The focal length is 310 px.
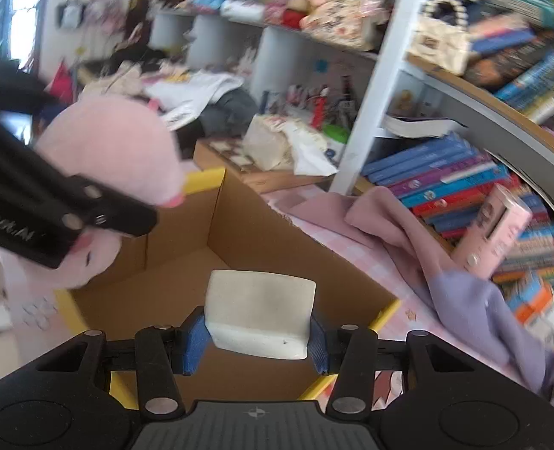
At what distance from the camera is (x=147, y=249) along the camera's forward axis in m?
0.343

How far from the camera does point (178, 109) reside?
2.282ft

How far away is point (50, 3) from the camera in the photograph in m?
1.425

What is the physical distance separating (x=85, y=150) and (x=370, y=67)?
0.882m

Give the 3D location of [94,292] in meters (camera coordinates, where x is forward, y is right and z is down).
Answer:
(0.298, -0.196, 0.072)

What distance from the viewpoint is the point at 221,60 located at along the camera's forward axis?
1.129m

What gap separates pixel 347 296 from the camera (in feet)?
0.919

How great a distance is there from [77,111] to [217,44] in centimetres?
115.2

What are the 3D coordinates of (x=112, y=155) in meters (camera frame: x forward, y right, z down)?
(0.127, -0.073, -0.032)

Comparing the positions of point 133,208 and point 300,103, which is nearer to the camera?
point 133,208

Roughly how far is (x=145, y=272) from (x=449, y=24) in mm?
628

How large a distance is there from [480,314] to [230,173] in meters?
0.404

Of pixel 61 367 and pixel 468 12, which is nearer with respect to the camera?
pixel 61 367

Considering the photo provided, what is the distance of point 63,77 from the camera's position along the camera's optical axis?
6.039ft

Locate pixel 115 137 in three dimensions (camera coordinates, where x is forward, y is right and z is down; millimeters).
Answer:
(128, -73, -41)

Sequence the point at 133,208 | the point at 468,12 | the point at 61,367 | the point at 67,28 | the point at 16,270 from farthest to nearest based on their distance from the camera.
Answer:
the point at 67,28 → the point at 468,12 → the point at 16,270 → the point at 133,208 → the point at 61,367

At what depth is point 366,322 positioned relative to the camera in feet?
0.880

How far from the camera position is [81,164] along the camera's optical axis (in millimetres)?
118

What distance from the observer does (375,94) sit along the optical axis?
536 millimetres

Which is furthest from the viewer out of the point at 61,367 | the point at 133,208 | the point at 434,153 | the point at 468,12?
the point at 434,153

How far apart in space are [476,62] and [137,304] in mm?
659

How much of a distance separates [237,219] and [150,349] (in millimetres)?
286
